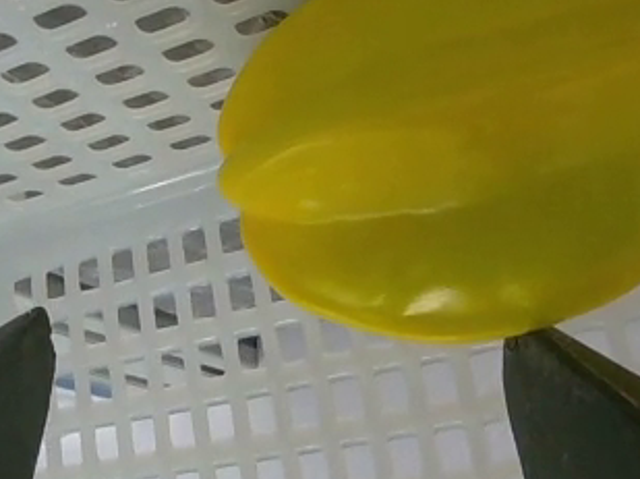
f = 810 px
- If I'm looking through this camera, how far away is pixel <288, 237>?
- Its depth is about 14.2 cm.
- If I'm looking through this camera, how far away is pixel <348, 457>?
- Its depth is about 17.7 cm.
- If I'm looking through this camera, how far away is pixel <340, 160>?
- Its depth is about 13.0 cm.
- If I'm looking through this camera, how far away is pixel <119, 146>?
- Its depth is about 18.3 cm.
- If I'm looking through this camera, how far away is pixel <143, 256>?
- Its depth is about 20.1 cm.
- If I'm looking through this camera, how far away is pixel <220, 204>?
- Its depth is about 19.5 cm.
